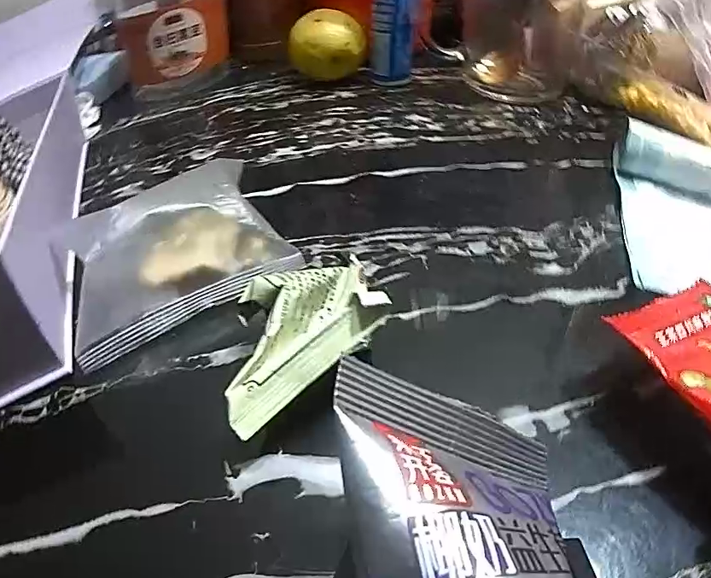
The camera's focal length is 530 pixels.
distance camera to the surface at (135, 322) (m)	0.191
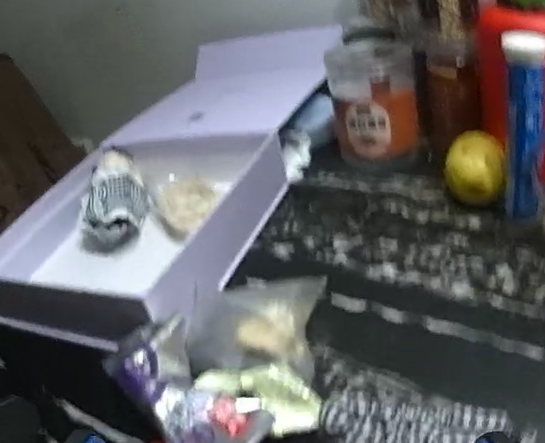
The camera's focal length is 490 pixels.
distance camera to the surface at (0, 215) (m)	0.860
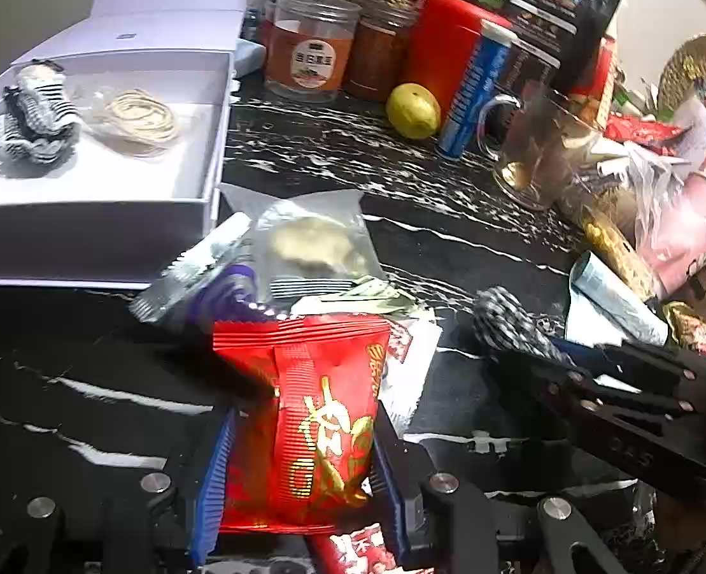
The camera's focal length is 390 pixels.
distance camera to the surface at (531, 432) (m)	0.196
